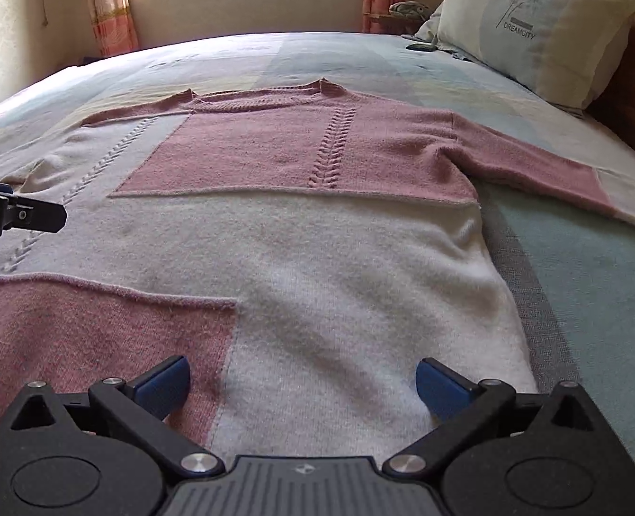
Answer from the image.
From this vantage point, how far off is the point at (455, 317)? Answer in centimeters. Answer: around 17.0 cm
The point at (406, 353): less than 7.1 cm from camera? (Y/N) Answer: N
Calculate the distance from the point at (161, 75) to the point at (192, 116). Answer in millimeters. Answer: around 355 mm
